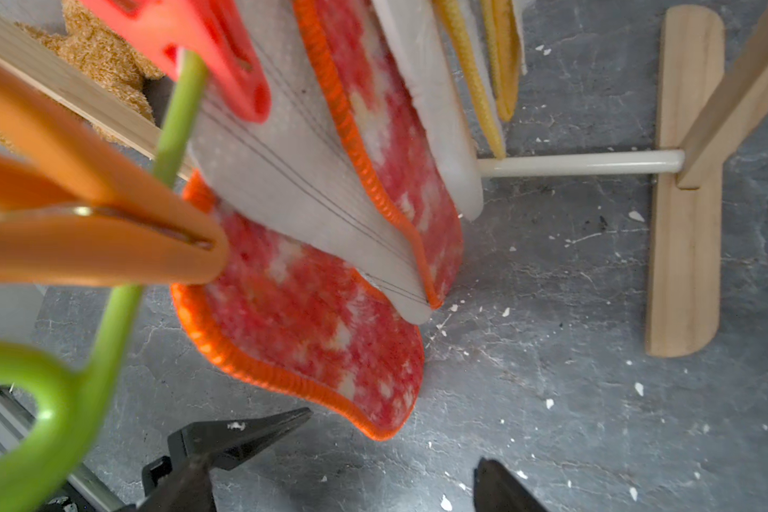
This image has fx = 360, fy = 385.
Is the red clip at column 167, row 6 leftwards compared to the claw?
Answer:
yes
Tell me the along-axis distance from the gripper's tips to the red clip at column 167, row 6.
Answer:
2.5cm
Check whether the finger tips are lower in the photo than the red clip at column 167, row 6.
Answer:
yes
